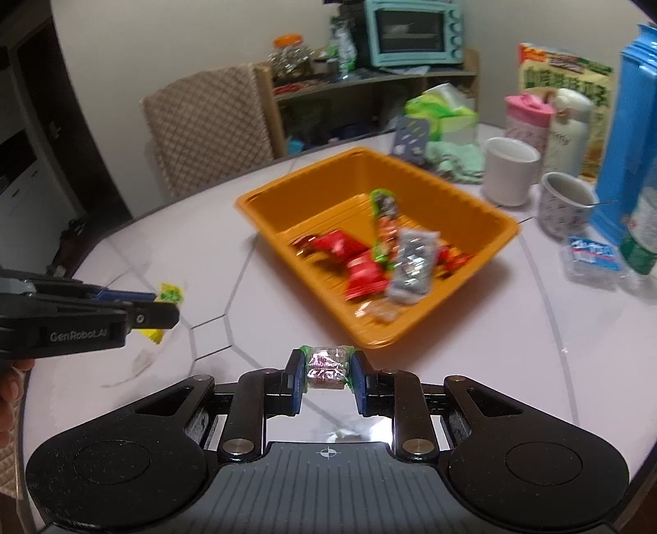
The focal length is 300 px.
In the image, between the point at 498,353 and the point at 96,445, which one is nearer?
the point at 96,445

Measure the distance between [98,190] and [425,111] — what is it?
3.01 meters

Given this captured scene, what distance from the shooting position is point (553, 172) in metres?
0.36

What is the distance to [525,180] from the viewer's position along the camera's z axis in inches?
13.71

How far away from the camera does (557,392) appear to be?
215 millimetres

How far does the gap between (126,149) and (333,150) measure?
1.07m

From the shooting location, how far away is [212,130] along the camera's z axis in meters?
0.97

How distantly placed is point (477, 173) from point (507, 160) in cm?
9.9

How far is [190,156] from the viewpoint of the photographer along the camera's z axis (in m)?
1.00

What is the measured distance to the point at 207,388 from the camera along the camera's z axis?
0.270ft

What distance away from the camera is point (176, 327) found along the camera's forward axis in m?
0.34

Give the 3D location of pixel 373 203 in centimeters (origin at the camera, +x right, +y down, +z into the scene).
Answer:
(5.9, -10.2, 37.3)

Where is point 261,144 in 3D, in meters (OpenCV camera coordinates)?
(-0.248, -0.528, 1.063)

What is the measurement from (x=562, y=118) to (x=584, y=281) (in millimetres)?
240

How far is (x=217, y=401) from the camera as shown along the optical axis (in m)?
0.09

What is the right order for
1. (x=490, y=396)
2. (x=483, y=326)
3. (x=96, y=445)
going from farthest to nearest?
(x=483, y=326) → (x=490, y=396) → (x=96, y=445)

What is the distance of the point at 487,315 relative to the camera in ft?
0.94

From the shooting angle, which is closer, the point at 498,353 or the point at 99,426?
the point at 99,426

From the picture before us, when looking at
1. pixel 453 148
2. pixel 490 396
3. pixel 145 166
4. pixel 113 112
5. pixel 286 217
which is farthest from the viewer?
pixel 145 166

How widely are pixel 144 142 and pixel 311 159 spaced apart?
3.301 feet

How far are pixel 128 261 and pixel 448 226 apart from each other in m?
0.50

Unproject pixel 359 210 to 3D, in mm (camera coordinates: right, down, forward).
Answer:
(46, -104, 428)

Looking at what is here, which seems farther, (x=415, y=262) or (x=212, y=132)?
(x=212, y=132)
